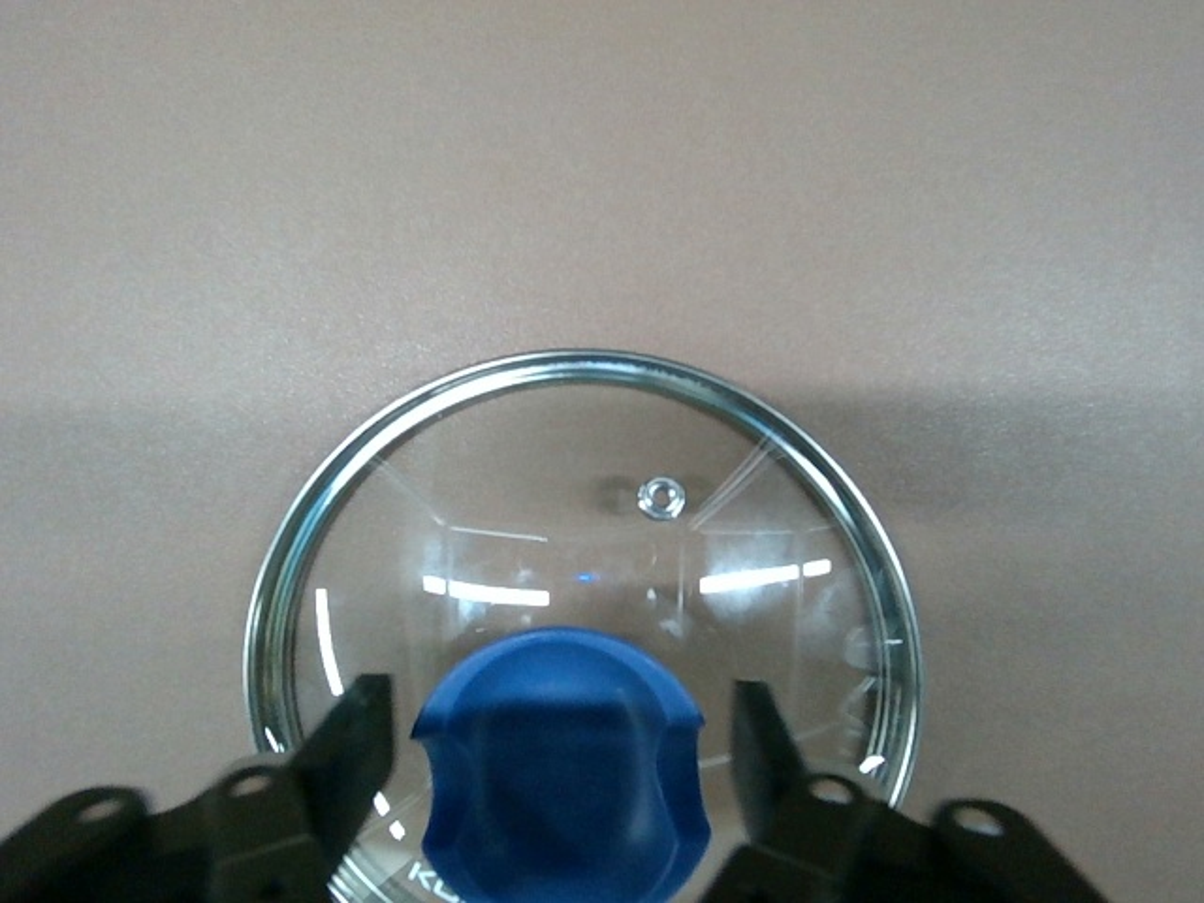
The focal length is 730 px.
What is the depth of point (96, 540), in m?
0.19
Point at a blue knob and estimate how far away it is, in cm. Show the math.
Position in the image: (557, 734)
Edge pixels: (431, 765), (697, 765)
Size in the image = 697 - 431 = 266 px
True size ~ 4.9 cm
Depth = focal length * true size / size in the image = 730 * 4.9 / 266 = 13.4 cm
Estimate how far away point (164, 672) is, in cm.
19.5
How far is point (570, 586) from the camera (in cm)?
19.2
